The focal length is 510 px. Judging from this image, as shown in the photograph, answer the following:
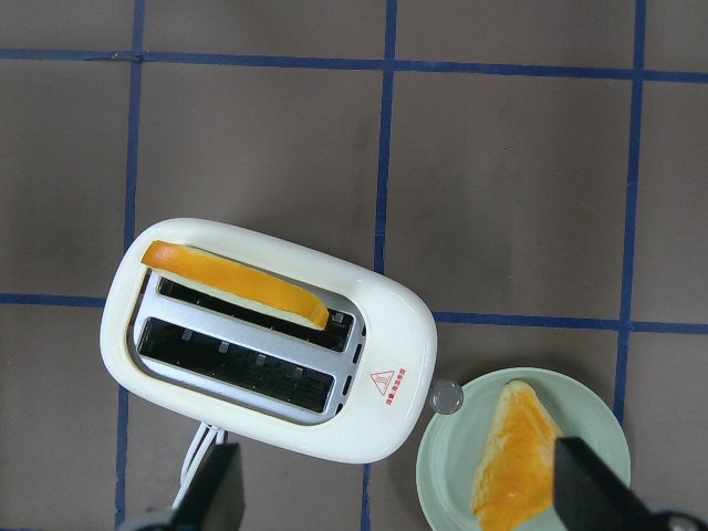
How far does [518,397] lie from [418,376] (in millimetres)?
181

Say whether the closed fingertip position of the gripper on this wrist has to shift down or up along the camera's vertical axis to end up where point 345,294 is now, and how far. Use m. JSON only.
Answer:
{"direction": "up", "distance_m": 0.038}

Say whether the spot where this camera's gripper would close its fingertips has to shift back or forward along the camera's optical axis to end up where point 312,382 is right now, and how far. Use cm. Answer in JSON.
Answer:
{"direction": "forward", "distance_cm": 21.3}

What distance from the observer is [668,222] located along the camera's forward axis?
494 millimetres

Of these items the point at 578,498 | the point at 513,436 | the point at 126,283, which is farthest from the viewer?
the point at 513,436

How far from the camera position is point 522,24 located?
0.490m

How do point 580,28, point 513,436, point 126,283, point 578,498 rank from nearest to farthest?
point 578,498
point 126,283
point 513,436
point 580,28

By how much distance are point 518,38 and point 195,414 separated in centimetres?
43.7

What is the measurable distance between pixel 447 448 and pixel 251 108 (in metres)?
0.382

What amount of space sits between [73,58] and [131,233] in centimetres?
18.1

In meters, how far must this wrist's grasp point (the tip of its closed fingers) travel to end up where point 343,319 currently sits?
0.197

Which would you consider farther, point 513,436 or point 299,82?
point 299,82

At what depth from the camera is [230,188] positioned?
1.639ft

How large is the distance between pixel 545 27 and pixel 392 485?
470 millimetres

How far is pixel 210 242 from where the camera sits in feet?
1.110

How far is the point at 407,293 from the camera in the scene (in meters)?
0.342

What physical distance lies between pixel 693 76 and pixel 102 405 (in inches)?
26.06

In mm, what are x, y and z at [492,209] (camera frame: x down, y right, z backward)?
(-51, 128, -496)

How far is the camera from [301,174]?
1.634ft

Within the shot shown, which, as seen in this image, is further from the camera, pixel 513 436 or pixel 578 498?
pixel 513 436

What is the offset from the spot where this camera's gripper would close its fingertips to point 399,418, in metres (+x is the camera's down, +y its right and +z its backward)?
(0.042, 0.015, -0.174)

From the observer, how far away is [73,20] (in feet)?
1.630

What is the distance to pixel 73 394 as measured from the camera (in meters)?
0.510

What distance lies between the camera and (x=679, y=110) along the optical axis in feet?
1.609

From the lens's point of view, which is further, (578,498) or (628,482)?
(628,482)

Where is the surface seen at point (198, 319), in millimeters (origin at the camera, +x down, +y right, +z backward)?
(38, -108, -341)

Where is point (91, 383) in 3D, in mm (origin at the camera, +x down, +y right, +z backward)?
(121, -269, -509)
